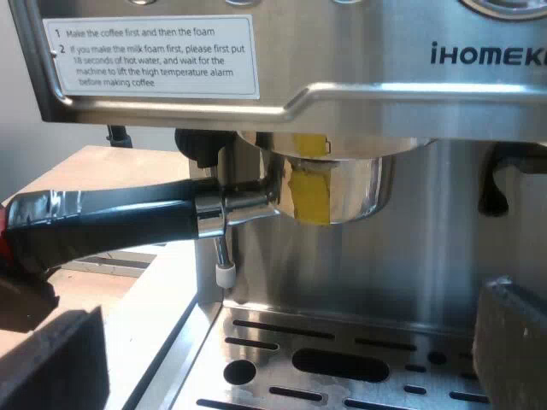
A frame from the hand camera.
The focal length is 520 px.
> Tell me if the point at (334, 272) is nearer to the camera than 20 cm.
No
